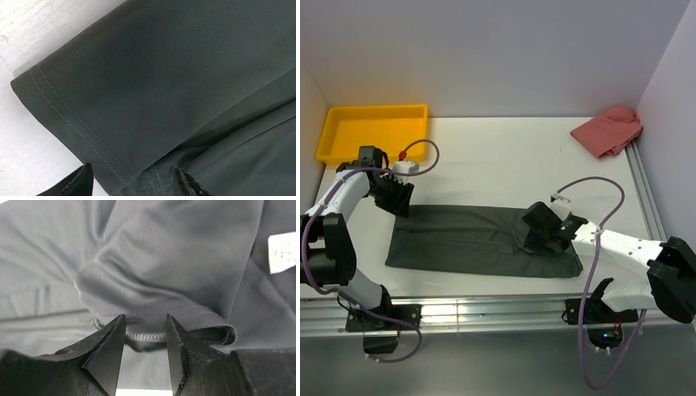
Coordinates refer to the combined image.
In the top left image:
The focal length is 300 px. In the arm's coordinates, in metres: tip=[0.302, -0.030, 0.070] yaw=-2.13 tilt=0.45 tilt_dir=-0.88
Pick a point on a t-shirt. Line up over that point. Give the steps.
T-shirt: at (244, 93)
Going straight down, the gripper lands at: (124, 132)
Offset right in the image ≈ 0.082 m
Offset up in the image ≈ 0.022 m
Image right, in the arm's axes = (cos(yaw), sin(yaw)) = (cos(-2.13), sin(-2.13)) = (-0.531, -0.848)
Image up, in the arm's axes = (-sin(yaw), cos(yaw)) = (0.848, -0.531)
Move = offset right × image right + offset up × image up = 0.082 × (-0.531, -0.848) + 0.022 × (0.848, -0.531) = (-0.025, -0.081) m
Goal = tip + move = (0.302, -0.030) + (-0.025, -0.081) = (0.277, -0.111) m
Length of the move = √((-0.025)² + (-0.081)²) = 0.085 m
Lined up before moving (within 0.02 m)? 0.085 ≥ 0.02, so no
